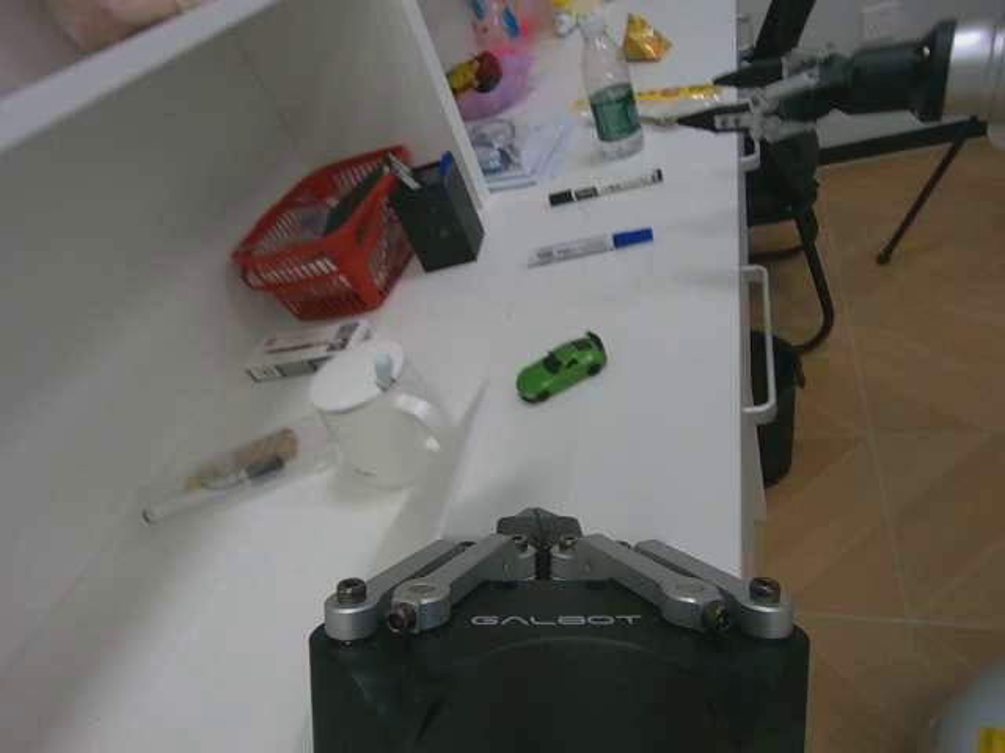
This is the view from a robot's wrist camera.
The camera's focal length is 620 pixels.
**Question:** Ignore everything else; how wide is the tiny green toy car? Tell me briefly.
**Answer:** Around 1.4 inches across.

**Question:** Measure the tiny green toy car for me, longest side. Answer in a sentence.
**Answer:** It's 3.3 inches long.

**Question:** Tell me the distance from the viewpoint to the tiny green toy car. Answer in a sentence.
**Answer:** The tiny green toy car sits about 20.7 inches away.

**Question:** Estimate how far from the lens the small bottle at (x=605, y=69) is. Answer in a sentence.
**Answer:** That's 30.2 inches.

**Question:** What's the depth of the red basket in this frame? Answer in a sentence.
**Answer:** I'd estimate 27.6 inches.

